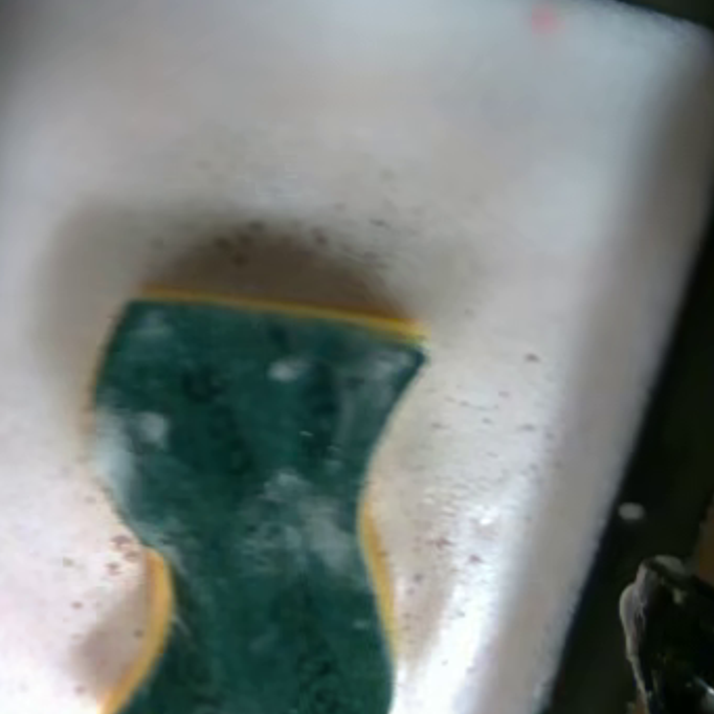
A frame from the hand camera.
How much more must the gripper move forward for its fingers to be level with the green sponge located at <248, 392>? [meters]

0.059 m

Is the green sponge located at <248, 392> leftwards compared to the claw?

yes

